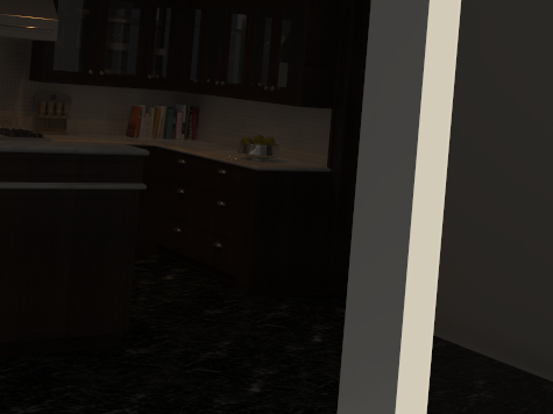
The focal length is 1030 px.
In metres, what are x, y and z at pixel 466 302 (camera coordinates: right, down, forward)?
(1.15, 0.58, 6.27)

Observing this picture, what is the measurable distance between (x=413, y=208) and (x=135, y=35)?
7.32 metres

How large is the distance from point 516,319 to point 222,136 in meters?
3.69

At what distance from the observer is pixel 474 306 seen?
20.4 ft

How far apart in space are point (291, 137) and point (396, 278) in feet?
20.6

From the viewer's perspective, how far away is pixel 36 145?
531 centimetres

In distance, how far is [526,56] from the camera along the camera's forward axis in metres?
5.80

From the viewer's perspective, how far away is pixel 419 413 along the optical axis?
5.65 feet

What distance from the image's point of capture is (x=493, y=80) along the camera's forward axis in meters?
6.04

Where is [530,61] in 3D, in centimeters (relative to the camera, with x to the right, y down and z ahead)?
(145, -83, 577)

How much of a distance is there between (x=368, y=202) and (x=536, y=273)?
4.25 meters

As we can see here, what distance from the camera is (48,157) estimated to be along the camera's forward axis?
5.33 meters

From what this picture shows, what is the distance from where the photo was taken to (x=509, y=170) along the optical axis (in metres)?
5.94

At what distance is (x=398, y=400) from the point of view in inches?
66.6

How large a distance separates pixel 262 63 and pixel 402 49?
6135 millimetres

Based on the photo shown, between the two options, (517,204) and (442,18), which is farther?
(517,204)

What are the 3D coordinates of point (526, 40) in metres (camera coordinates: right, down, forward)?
(1.44, -0.96, 5.79)

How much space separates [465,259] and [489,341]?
509mm

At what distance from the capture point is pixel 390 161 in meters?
1.69
